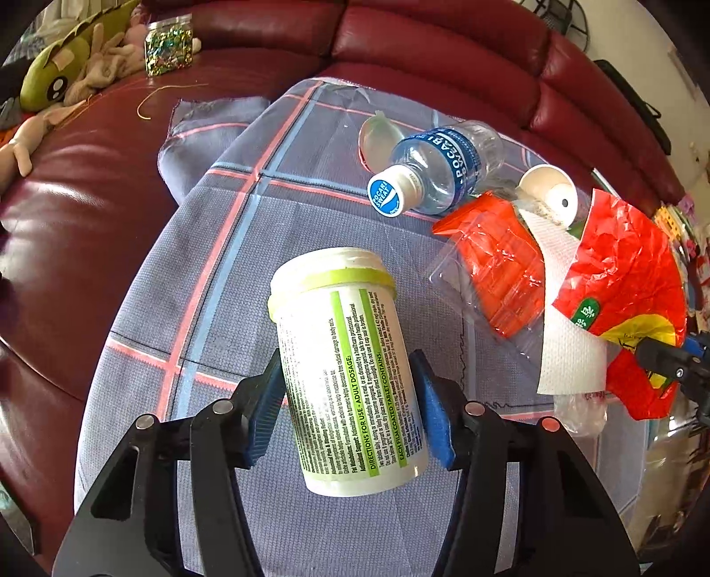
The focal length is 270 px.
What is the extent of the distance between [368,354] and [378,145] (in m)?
0.18

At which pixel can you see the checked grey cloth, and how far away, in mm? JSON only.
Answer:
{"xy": [221, 248], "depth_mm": 163}

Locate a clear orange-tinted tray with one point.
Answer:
[501,266]

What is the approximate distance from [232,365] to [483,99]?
3.162 ft

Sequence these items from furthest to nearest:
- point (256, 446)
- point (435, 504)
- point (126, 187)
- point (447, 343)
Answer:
point (126, 187) > point (447, 343) > point (435, 504) > point (256, 446)

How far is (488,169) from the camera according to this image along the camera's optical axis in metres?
0.20

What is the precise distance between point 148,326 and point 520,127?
1.06m

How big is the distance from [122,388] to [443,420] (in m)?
0.16

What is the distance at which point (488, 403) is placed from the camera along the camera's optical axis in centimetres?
14.8

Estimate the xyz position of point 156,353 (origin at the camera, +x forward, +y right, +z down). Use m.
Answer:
(0.124, -0.108, 0.036)

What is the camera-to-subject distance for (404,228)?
20.0cm

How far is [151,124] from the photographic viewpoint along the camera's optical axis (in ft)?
0.82

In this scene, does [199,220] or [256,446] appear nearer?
[256,446]

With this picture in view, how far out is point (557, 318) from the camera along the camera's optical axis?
12.4 centimetres

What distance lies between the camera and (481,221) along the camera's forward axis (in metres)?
0.17

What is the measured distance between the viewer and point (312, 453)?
82 millimetres

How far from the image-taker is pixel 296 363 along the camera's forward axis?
93 millimetres

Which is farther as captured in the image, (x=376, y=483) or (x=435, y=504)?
(x=435, y=504)

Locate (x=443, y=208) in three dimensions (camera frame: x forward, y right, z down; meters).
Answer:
(0.184, 0.069, -0.058)

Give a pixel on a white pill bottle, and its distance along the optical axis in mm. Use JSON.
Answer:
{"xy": [346, 368], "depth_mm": 88}
